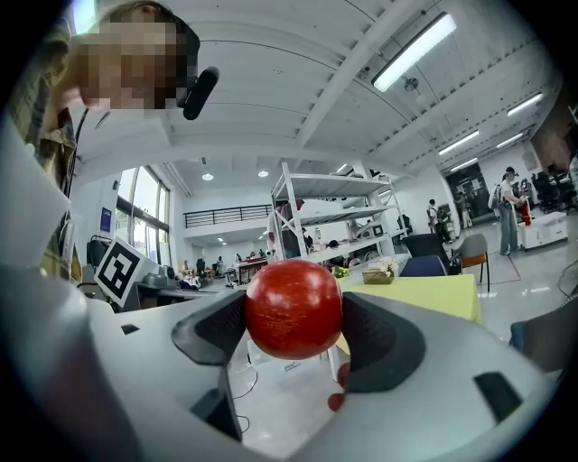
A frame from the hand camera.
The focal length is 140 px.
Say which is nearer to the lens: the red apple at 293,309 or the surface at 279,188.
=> The red apple at 293,309, by the look of it.
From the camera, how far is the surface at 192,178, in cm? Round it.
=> Approximately 562 cm.
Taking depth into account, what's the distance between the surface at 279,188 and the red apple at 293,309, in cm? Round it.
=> Somewhere around 166 cm.
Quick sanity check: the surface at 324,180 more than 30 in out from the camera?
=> Yes.
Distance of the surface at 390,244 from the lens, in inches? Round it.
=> About 92 in.
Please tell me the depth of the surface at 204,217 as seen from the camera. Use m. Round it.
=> Its depth is about 6.69 m.
